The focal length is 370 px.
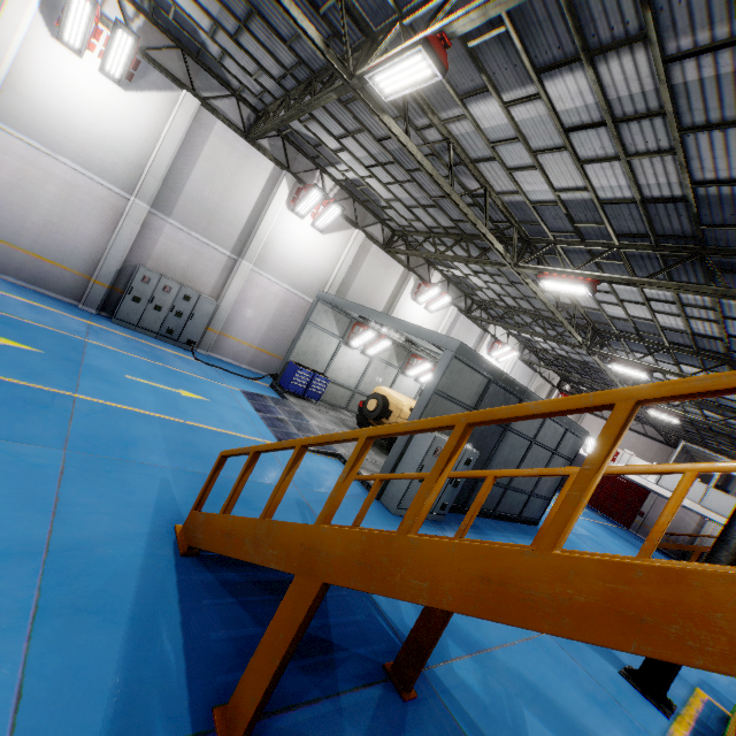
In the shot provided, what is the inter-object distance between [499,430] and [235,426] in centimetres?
786

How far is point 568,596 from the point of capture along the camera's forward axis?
5.52 ft

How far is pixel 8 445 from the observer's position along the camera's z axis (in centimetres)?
477

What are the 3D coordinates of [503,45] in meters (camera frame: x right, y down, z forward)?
(2.41, -5.75, 6.56)

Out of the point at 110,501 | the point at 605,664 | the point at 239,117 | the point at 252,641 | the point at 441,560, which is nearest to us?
the point at 441,560

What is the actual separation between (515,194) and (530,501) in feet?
36.9

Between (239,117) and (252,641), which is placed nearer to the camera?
(252,641)

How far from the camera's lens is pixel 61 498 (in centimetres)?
438

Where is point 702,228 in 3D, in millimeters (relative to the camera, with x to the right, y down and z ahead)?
(7426, -3106, 8180)

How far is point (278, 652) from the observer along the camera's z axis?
9.33 ft

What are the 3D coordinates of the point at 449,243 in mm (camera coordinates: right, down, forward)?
(3628, -5584, 16469)

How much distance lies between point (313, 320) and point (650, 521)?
111 ft

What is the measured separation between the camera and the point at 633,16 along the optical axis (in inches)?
205

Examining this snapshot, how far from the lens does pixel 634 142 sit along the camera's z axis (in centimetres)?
708

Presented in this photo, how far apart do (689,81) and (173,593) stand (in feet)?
32.5

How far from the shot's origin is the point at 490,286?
19.3 meters

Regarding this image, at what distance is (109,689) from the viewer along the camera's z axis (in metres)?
2.86

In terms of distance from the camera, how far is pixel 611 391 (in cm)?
184

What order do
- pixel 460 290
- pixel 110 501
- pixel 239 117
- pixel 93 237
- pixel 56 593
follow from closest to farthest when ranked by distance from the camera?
1. pixel 56 593
2. pixel 110 501
3. pixel 93 237
4. pixel 239 117
5. pixel 460 290

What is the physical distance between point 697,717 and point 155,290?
58.2 feet

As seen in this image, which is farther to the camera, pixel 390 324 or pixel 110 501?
pixel 390 324

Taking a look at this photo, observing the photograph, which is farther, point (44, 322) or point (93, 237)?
point (93, 237)

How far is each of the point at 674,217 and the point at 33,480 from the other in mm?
12650
